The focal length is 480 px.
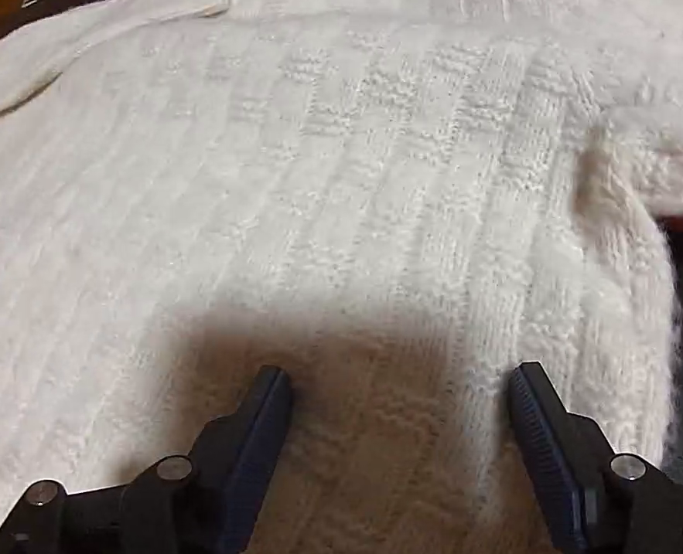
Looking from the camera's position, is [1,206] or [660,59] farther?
[1,206]

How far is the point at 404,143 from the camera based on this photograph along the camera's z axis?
15.4 cm

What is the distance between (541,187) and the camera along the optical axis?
0.133 metres

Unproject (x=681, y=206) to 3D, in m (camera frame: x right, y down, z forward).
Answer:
(0.096, -0.019, 0.109)

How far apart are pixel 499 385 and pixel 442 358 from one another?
0.016 meters

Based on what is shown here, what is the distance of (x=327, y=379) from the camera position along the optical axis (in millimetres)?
124

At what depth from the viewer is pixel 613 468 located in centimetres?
6.9

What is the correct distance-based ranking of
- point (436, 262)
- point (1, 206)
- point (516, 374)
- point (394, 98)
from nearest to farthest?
point (516, 374), point (436, 262), point (394, 98), point (1, 206)

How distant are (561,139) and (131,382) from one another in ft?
0.513

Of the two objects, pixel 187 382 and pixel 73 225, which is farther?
pixel 73 225

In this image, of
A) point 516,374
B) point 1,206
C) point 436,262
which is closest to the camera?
point 516,374

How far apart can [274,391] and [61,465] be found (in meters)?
0.083

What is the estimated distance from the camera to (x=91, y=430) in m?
0.130

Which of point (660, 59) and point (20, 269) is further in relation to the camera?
point (20, 269)

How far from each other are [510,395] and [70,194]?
0.633ft

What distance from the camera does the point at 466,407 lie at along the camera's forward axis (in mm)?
112

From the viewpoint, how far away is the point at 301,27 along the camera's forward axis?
0.184 m

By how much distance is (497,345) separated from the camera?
0.116m

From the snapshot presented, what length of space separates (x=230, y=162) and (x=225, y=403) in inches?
3.57

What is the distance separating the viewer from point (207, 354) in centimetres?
13.6

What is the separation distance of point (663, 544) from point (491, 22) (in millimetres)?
190

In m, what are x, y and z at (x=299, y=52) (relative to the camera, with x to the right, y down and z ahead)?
(-0.019, -0.091, 0.178)

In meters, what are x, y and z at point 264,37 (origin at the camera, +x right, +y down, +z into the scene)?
(-0.037, -0.104, 0.188)
